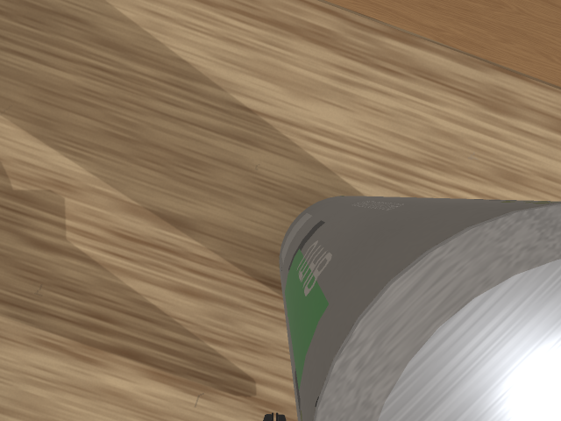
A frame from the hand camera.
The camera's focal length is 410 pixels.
Fingertips to the can seen at (x=424, y=309): how far?
Answer: That's about 14.3cm.
Tell the distance of the fingers tips to the spot at pixel (x=322, y=132).
Answer: 11.5cm in a straight line.
In gripper coordinates, how is the spot at pixel (x=106, y=60) offset from the fingertips?
Answer: It needs 6.7cm left, 14.0cm up and 1.7cm forward.
Is the spot at pixel (x=217, y=303) left or right of the gripper, and by how much?
Answer: I'd say 2.4cm left.
